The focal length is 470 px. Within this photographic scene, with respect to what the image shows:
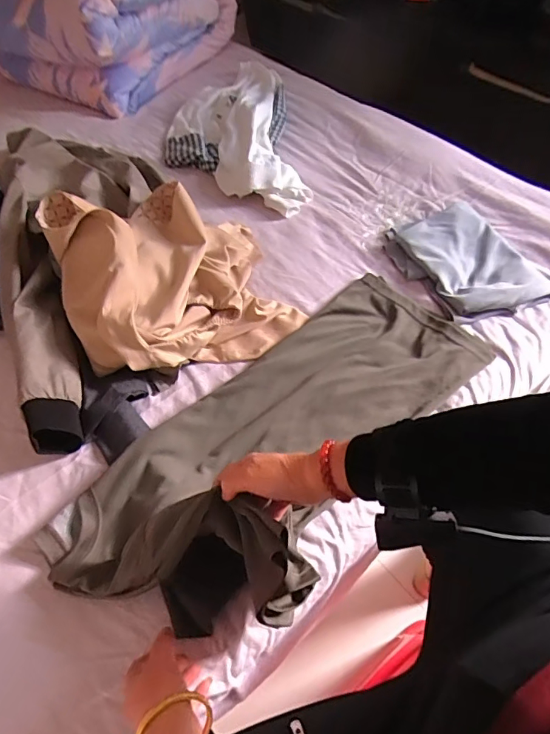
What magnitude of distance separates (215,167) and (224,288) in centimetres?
40.5

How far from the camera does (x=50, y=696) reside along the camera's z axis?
0.480m

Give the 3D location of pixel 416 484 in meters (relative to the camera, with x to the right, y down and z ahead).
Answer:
(0.116, 0.096, 0.381)

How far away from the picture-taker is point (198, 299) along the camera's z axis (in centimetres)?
73.5

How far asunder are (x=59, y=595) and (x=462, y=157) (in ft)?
3.526

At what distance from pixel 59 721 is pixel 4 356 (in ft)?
1.687

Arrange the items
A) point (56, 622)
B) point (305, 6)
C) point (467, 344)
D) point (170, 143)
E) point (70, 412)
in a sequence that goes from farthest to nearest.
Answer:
point (305, 6) → point (170, 143) → point (467, 344) → point (70, 412) → point (56, 622)

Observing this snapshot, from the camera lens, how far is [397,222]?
920 mm

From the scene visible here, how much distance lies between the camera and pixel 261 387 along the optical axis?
688 mm

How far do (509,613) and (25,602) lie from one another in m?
0.525

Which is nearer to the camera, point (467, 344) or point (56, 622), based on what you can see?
point (56, 622)

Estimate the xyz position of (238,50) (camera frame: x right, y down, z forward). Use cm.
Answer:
(-10.2, -87.5, 129.4)

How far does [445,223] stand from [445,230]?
0.017 m

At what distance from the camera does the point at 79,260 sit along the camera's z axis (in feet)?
2.317

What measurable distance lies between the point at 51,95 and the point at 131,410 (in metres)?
1.032

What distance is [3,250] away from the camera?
0.742 meters

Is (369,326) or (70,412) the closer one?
(70,412)

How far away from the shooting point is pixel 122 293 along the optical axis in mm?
659

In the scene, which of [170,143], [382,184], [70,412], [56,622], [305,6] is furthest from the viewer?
[305,6]

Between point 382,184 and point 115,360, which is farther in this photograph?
point 382,184

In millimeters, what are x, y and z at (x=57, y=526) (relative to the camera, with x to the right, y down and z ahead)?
(-267, 195, 573)

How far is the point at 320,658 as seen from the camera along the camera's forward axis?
91.9cm

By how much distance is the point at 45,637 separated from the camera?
516 millimetres
